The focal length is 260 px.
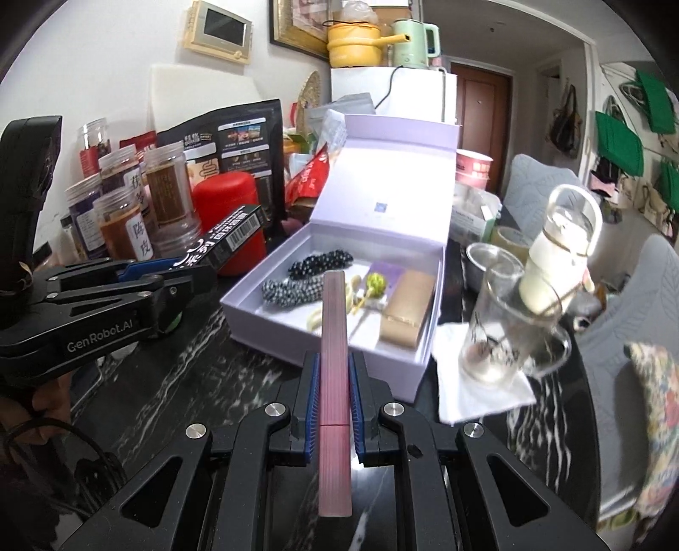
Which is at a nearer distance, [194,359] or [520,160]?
[194,359]

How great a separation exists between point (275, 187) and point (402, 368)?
15.19 inches

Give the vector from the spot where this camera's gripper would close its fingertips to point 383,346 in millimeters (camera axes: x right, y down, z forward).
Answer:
(55, 27, 154)

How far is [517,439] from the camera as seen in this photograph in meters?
0.18

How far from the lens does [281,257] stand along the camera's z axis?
365 mm

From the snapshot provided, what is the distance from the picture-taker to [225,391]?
0.790ft

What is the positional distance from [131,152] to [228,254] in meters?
0.25

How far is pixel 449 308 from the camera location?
33.5 cm

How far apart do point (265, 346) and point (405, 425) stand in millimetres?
230

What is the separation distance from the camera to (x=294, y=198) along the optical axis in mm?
462

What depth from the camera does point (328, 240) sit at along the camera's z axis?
42.7cm

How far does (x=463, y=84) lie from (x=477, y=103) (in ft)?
1.10

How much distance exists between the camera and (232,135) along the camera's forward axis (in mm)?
377

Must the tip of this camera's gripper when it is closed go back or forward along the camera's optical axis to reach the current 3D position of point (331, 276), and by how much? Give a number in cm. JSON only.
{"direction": "forward", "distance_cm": 2.8}

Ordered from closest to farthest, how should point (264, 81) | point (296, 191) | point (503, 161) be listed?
point (296, 191), point (264, 81), point (503, 161)

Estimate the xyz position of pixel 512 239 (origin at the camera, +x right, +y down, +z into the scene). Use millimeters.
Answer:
(362, -101, 435)

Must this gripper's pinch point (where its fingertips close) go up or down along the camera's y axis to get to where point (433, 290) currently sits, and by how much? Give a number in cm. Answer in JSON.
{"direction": "up", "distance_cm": 3.4}

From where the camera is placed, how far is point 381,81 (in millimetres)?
760

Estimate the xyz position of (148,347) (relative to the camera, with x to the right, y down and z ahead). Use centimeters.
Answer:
(-24.9, 7.9, 28.2)

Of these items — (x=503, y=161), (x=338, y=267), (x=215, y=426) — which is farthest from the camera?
(x=503, y=161)

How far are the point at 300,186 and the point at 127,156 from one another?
315 millimetres

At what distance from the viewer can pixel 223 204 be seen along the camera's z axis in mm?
329

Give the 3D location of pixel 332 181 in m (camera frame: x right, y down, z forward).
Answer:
(-0.002, -0.193, 0.439)

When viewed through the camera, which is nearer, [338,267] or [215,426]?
[215,426]

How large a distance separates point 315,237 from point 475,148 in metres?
3.71

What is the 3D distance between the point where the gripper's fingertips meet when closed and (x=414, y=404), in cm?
14.6

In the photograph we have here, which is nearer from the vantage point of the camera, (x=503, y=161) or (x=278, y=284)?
(x=278, y=284)
